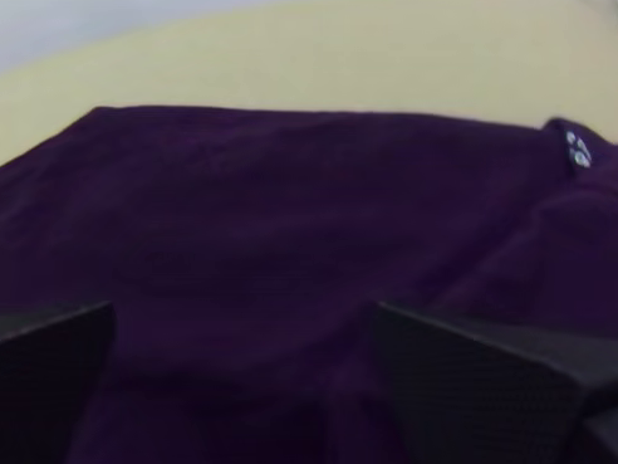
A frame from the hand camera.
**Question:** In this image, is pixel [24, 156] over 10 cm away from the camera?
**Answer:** Yes.

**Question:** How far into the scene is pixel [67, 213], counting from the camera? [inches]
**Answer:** About 7.5 in.

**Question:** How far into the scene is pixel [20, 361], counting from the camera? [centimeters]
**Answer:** About 5.8 cm.

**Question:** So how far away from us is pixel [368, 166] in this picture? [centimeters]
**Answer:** About 21.4 cm.

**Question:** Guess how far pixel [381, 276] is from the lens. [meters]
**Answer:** About 0.180 m.

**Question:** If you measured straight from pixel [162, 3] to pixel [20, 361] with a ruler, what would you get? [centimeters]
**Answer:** About 58.7 cm.

